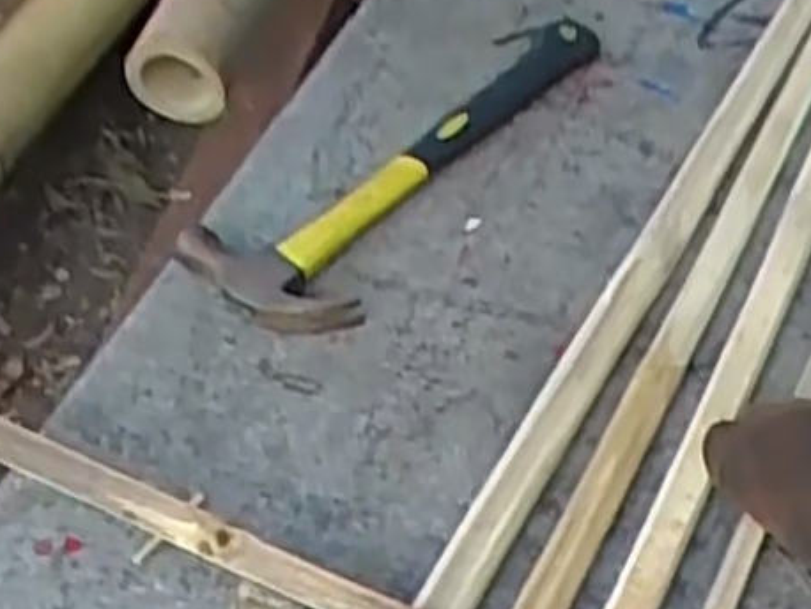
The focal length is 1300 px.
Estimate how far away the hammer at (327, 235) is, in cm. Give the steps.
Edges: (188, 268), (599, 36)
True size across the line of sight ≈ 26.4 cm
Apparent size = √((599 − 188)² + (268 − 36)²) = 472 px
Distance from the camera = focal length × true size ÷ apparent size = 1300 × 26.4 ÷ 472 = 72.7 cm
